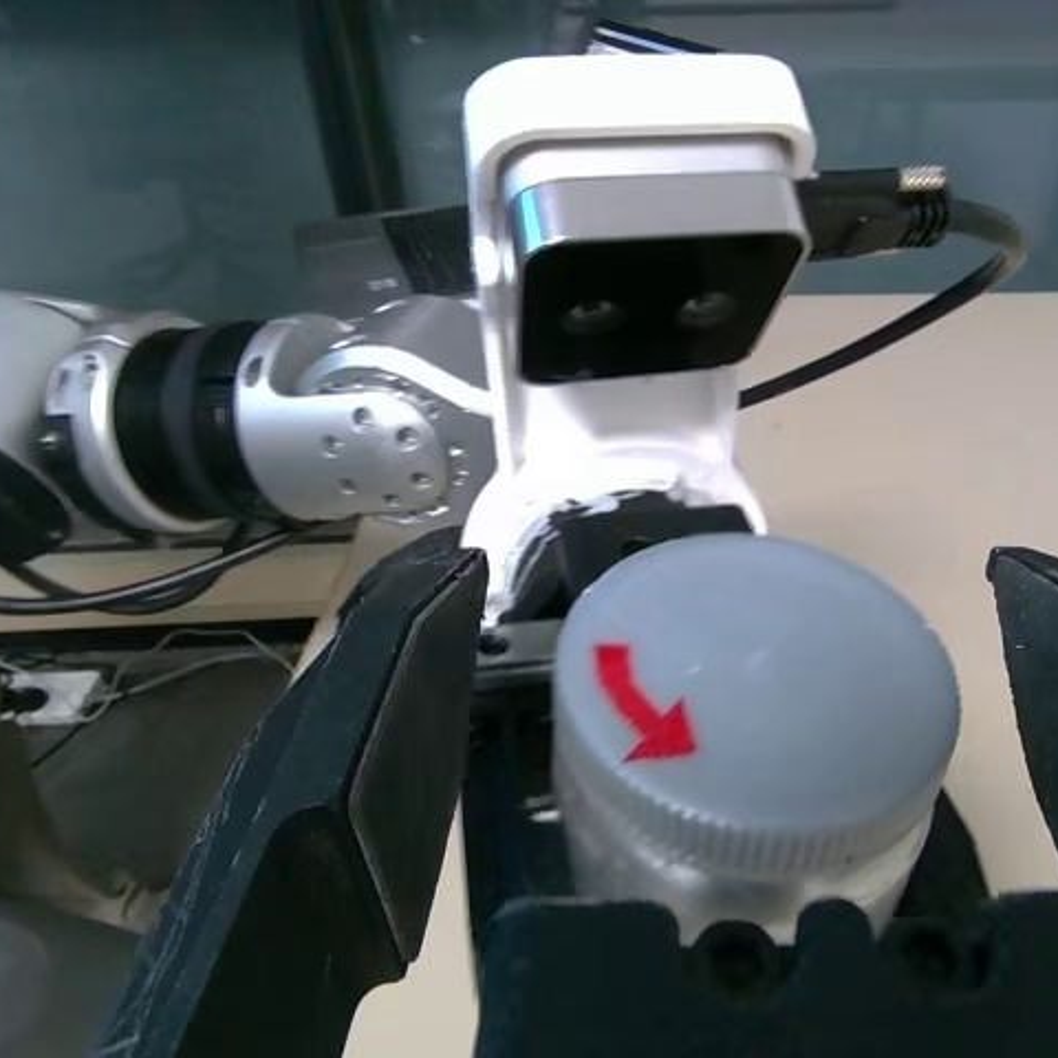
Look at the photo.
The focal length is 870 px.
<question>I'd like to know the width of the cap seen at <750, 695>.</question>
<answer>My estimate is 50 mm.</answer>
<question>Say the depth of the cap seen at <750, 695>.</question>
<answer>It's 108 mm away.</answer>
